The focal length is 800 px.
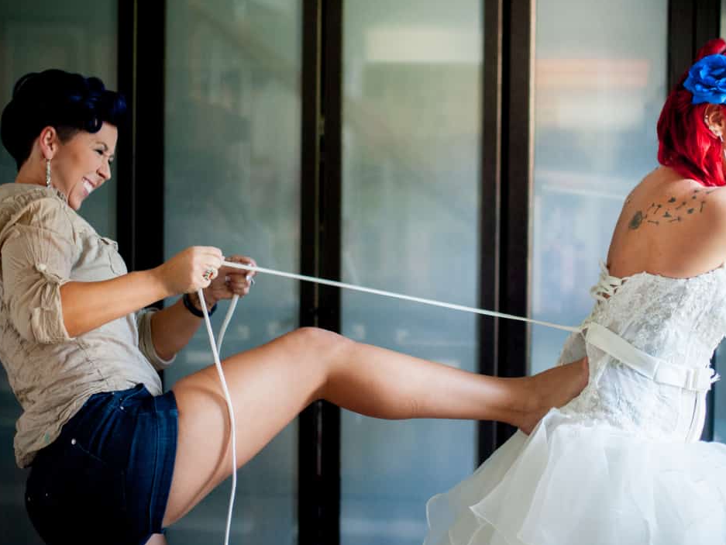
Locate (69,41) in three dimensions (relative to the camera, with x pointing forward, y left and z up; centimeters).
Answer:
(246, 88, 69)

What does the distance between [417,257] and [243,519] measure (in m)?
0.97

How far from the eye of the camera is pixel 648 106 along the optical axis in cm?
227

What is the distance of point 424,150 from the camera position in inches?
92.8

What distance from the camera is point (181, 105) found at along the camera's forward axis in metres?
2.44

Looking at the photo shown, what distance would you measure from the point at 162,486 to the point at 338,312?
978 millimetres

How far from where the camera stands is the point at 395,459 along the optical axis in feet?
7.98

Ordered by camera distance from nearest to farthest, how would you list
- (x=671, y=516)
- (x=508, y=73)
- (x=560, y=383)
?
(x=671, y=516) → (x=560, y=383) → (x=508, y=73)

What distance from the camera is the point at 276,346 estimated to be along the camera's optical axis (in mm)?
1646

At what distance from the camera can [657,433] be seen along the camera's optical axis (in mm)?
1509

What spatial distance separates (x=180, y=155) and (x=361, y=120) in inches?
22.0

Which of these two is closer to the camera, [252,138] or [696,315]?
[696,315]

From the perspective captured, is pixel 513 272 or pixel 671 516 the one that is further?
pixel 513 272

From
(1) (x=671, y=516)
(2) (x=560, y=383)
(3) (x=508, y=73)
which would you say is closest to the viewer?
(1) (x=671, y=516)

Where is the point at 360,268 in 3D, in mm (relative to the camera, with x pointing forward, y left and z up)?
(2403, 6, 12)

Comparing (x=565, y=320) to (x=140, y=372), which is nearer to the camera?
(x=140, y=372)

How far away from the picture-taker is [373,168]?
238cm

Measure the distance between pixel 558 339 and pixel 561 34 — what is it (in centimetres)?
89

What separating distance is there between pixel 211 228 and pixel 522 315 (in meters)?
0.97

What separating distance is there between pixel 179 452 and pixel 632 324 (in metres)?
0.90

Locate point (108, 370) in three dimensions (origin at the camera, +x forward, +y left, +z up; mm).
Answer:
(1640, 505, -196)

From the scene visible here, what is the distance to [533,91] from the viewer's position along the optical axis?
229 cm

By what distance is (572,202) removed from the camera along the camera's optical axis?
230 centimetres
